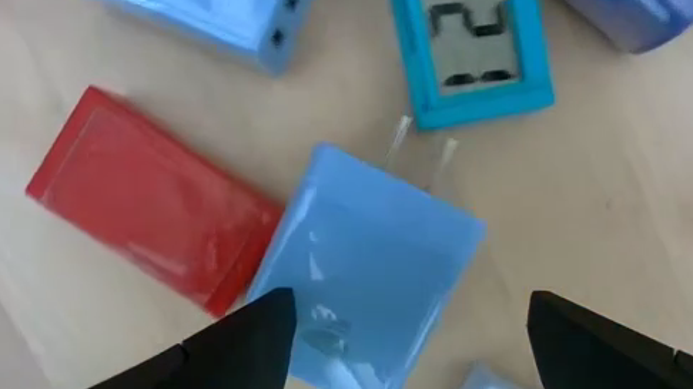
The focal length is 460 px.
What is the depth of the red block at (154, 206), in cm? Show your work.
True span ≈ 3.6 cm
Opposite edges: (123, 255), (191, 150)
Span in pixels = √((191 - 123)² + (255 - 150)²) = 125 px
Distance from the camera = focal length · true span / span in pixels = 460 · 3.6 / 125 = 13.2 cm
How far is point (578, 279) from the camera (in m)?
0.14
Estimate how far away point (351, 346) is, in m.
0.11
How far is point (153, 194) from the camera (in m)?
0.13
